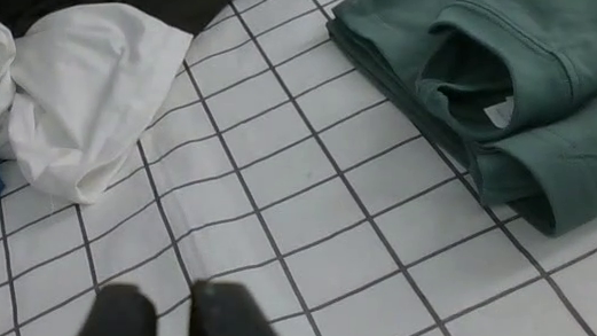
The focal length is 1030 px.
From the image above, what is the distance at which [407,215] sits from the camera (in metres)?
0.51

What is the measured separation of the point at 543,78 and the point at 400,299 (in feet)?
0.40

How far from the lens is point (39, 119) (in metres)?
0.64

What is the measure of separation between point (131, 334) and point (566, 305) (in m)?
0.37

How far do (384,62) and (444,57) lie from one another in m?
0.05

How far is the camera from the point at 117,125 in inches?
24.73

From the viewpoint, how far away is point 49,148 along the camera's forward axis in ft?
2.05

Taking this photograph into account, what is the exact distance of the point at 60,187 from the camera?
0.60 meters

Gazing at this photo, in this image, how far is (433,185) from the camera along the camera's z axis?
0.52 m

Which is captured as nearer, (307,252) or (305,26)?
(307,252)

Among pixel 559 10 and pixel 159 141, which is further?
pixel 159 141

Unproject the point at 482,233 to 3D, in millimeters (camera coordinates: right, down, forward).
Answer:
(82, 29, 488)

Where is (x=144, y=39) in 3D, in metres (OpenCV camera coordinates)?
(-0.099, -0.084, 0.665)

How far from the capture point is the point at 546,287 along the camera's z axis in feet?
1.49

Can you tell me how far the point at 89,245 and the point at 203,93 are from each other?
0.429 ft

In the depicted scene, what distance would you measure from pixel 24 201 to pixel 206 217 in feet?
0.46

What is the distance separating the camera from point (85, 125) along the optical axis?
2.075 ft

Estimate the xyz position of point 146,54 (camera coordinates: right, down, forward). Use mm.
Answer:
(-98, -73, 660)

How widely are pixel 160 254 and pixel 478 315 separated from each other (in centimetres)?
17.3

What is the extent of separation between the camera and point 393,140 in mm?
555

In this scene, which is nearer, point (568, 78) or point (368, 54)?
point (568, 78)
